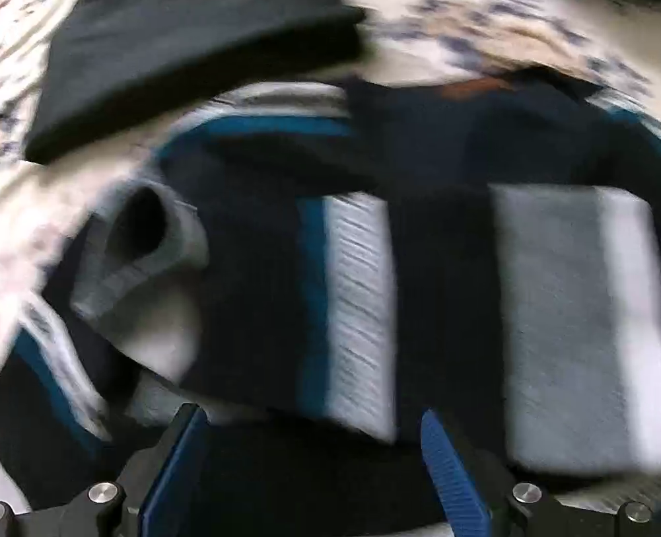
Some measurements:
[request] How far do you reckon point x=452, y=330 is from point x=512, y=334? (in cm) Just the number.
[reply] 2.8
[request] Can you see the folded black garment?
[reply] Yes
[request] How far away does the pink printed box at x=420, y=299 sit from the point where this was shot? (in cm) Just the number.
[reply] No pink printed box in this image
